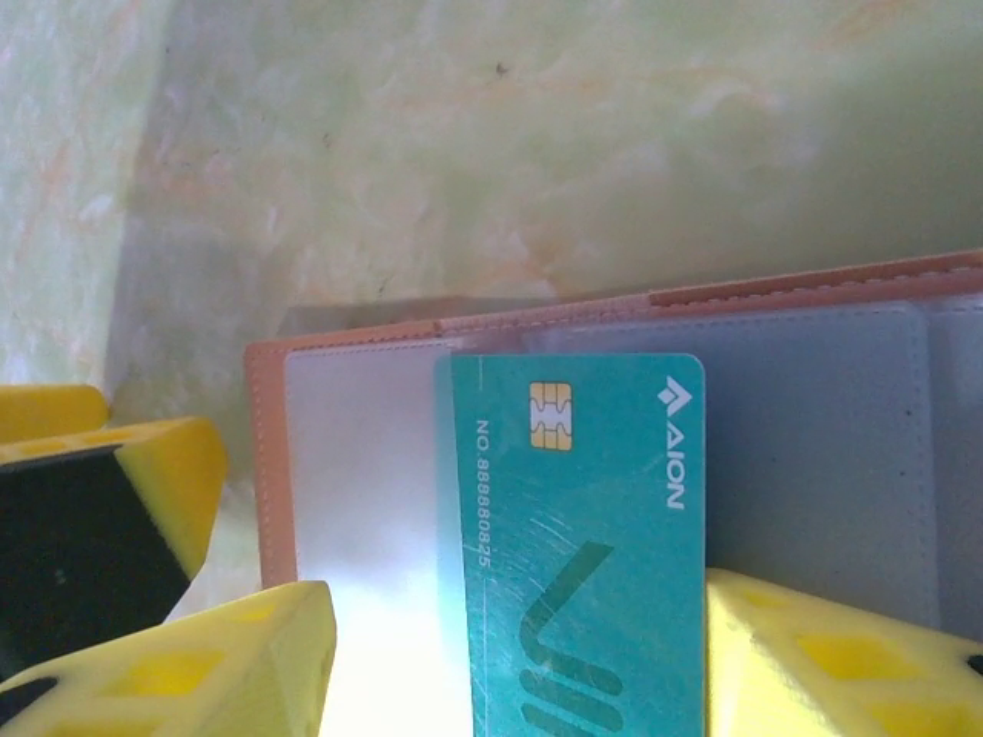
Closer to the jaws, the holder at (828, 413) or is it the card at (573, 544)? the card
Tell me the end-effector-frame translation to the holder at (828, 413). 4.6 cm to the right, 3.0 cm up and 0.6 cm forward
